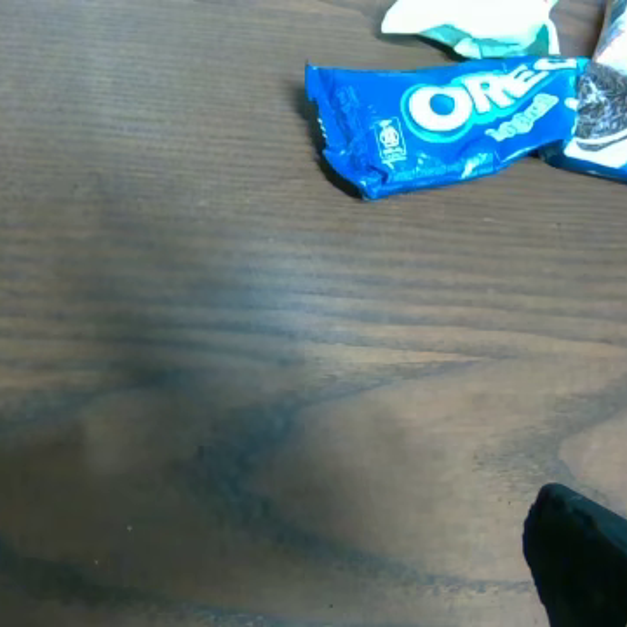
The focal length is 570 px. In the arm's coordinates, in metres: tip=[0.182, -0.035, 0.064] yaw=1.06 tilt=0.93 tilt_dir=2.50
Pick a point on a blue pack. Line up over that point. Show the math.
Blue pack: at (429, 128)
Going straight down, the gripper lands at: (203, 549)
Error right in the image ~ 0.077 m
Error up in the image ~ 0.149 m
Image right, in the arm's axes = (cos(yaw), sin(yaw)) = (cos(1.06), sin(1.06)) = (0.489, 0.872)
Image up, in the arm's axes = (-sin(yaw), cos(yaw)) = (-0.872, 0.489)
Move = error right * image right + error up * image up = 0.077 * (0.489, 0.872) + 0.149 * (-0.872, 0.489) = (-0.092, 0.140) m
Target = tip + move = (0.182, -0.035) + (-0.092, 0.140) = (0.090, 0.105) m
Length of the move = sqrt((-0.092)**2 + 0.140**2) = 0.168 m
Already lined up (within 0.02 m)? 0.168 >= 0.02, so no
